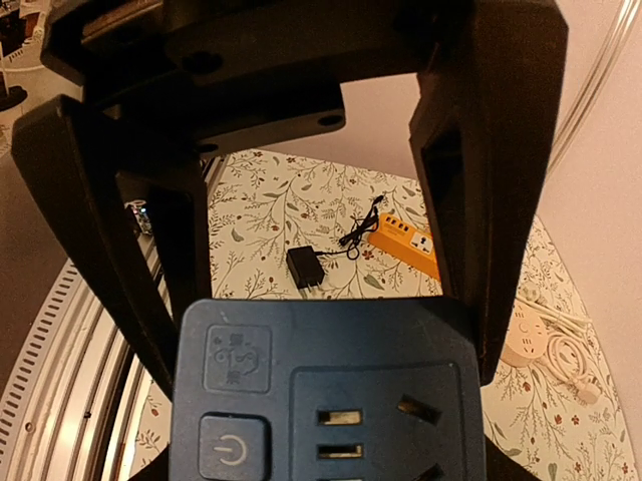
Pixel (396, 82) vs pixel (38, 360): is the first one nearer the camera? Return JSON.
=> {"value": false}
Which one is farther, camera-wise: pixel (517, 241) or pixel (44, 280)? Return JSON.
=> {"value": "pixel (44, 280)"}
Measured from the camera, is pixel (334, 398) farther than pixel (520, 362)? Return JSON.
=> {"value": false}
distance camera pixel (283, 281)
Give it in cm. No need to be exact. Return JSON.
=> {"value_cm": 44}
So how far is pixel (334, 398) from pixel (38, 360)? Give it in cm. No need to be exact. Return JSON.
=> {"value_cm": 41}
